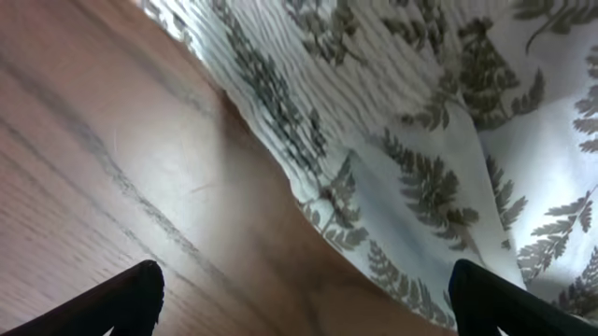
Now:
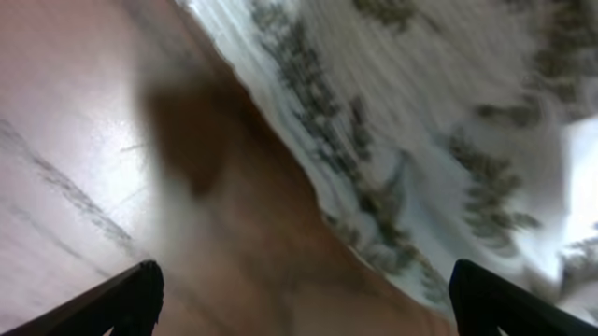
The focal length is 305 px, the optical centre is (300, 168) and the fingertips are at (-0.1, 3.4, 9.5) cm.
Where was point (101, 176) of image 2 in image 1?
[180, 209]
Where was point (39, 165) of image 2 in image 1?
[144, 204]
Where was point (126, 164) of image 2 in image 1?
[195, 200]
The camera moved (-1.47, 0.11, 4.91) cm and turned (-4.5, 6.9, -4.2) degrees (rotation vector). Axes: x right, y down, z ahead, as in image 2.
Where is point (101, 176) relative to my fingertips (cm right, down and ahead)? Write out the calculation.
Same point in image 1: (180, 209)
Lens distortion: small
With the camera's turn undone = (180, 209) rotated by (4.5, -6.9, 4.2) degrees = (134, 176)
Shift in x = 134 - 101 = 33 px
Pixels from centre = 134 - 300 = -166 px
Depth = (focal length * move right - pixels from centre * move ahead) / shift = (305 * (-1.47) - (-166) * 4.91) / 33 = (-448.35 - (-815.06)) / 33 = 366.71 / 33 = 11.1 cm
Right of the camera = (x - centre x) * depth / focal length = (101 - 300) * 11.1 / 305 = -7.2 cm
Down from the camera = (y - centre y) * depth / focal length = (176 - 168) * 11.1 / 305 = 0.3 cm
Offset = (right, down, depth) - fingertips = (-7.2, 0.3, 11.1) - (-0.1, 3.4, 9.5) = (-7.1, -3.1, 1.6) cm
Would closing now pinch that exact spot? no
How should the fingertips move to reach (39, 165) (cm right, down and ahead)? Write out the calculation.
Same point in image 1: (144, 204)
Lens distortion: small
With the camera's turn undone = (144, 204) rotated by (4.5, -6.9, 4.2) degrees = (94, 168)
Shift in x = 94 - 39 = 55 px
Pixels from centre = 94 - 300 = -206 px
Depth = (focal length * move right - pixels from centre * move ahead) / shift = (305 * (-1.47) - (-206) * 4.91) / 55 = (-448.35 - (-1011.46)) / 55 = 563.11 / 55 = 10.2 cm
Right of the camera ~ -8.9 cm
Down from the camera ~ -0.1 cm
Offset = (right, down, depth) - fingertips = (-8.9, -0.1, 10.2) - (-0.1, 3.4, 9.5) = (-8.8, -3.5, 0.7) cm
Would closing now pinch that exact spot? no
